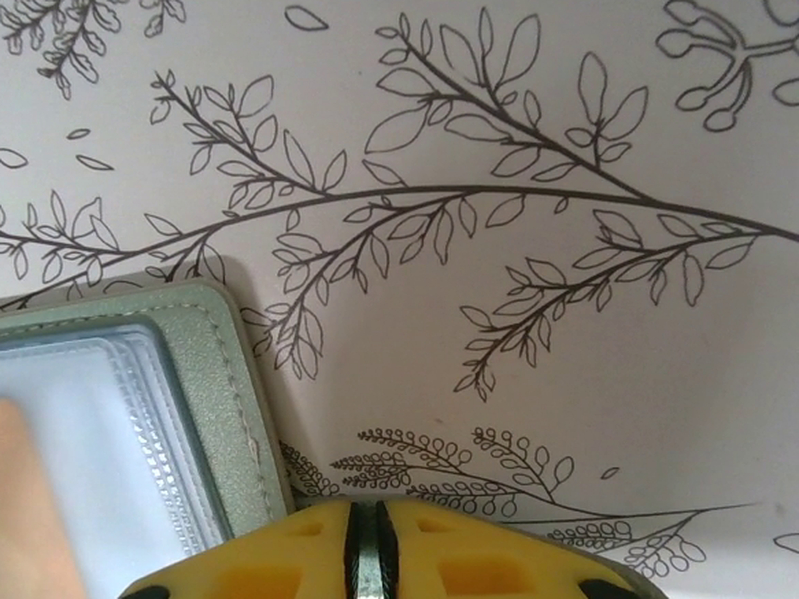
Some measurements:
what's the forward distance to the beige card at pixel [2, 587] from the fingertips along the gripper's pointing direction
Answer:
0.6 cm
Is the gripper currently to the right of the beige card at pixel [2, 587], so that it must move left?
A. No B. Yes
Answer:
B
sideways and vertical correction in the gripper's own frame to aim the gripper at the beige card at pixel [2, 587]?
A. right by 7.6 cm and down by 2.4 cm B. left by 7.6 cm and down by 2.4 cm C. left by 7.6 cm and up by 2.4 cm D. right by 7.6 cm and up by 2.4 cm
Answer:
B
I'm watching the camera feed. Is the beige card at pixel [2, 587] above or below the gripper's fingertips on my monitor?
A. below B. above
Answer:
A
